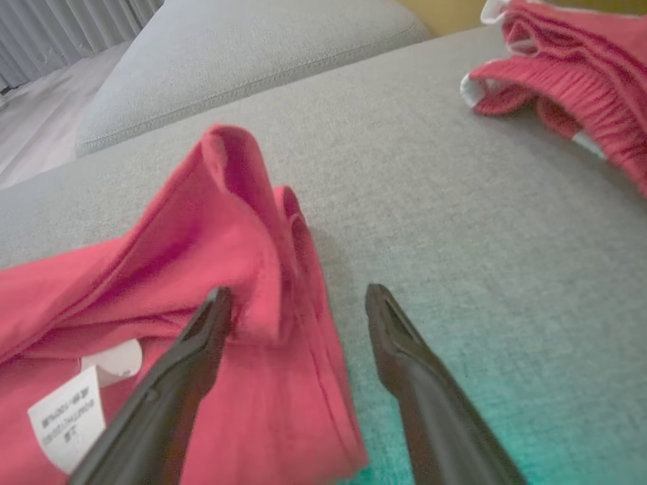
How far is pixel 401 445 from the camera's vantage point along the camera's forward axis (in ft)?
0.287

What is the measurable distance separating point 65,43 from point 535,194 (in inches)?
149.51

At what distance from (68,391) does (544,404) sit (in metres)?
0.132

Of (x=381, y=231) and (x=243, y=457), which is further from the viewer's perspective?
(x=381, y=231)

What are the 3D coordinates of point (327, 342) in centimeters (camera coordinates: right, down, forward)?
(0.1, 3.2, 10.6)

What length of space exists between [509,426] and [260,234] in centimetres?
8.7

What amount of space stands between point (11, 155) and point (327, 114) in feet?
6.738

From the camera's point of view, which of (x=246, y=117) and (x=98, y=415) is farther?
(x=246, y=117)

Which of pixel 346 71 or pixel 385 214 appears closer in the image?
pixel 385 214

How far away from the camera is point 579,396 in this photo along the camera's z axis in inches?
3.55

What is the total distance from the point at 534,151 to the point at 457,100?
0.063 m

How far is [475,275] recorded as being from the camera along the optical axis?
11.9 cm

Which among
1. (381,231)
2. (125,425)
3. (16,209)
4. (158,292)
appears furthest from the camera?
(16,209)

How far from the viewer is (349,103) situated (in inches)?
9.06

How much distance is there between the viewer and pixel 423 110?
202 millimetres

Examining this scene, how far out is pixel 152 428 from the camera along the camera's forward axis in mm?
57

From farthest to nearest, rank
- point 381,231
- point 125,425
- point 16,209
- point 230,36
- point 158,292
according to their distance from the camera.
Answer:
point 230,36, point 16,209, point 381,231, point 158,292, point 125,425

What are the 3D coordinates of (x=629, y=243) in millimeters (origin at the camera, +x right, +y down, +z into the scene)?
(104, 0, 119)

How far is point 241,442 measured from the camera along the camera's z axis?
0.289ft

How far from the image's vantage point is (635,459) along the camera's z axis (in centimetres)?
7.9

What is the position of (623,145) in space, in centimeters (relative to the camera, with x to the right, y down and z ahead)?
(10.3, -3.3, 12.2)

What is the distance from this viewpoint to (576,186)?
0.140m

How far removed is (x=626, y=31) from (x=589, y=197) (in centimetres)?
5.4
